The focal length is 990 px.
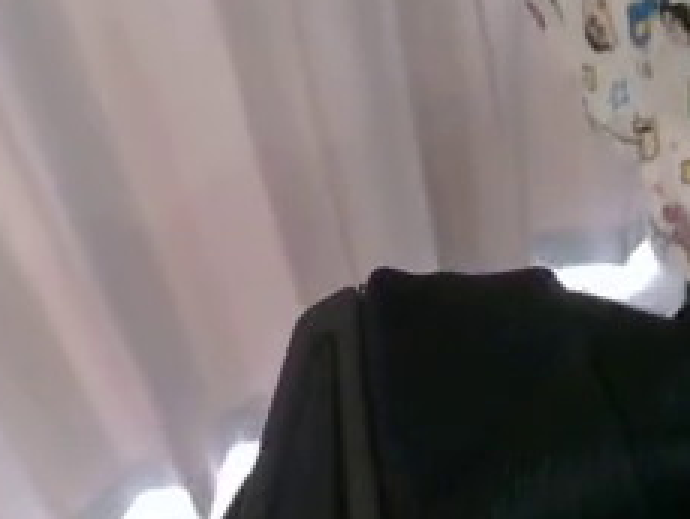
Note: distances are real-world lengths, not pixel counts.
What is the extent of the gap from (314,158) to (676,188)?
1.959ft

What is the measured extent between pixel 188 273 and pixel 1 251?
253 mm

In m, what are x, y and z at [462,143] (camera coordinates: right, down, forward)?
(0.160, -0.158, 1.388)

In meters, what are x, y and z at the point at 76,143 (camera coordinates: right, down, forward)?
(-0.310, -0.133, 1.130)

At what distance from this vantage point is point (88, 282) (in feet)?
4.011

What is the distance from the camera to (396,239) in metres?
1.425

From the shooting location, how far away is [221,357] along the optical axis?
4.592ft

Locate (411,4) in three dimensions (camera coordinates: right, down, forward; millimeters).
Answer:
(79, -309, 1238)

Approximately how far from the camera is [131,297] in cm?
126.3

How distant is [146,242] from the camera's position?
1247 mm

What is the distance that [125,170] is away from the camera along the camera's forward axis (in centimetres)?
118.0

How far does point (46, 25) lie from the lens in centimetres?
104.4

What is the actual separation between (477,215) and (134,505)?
26.22 inches

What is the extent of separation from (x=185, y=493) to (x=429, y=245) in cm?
51.1

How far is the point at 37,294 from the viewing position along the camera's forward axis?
1.200 metres

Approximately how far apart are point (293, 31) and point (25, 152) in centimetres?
34.8

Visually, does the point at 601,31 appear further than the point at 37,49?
No

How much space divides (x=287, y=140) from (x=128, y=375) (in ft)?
1.253

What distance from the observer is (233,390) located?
56.02 inches
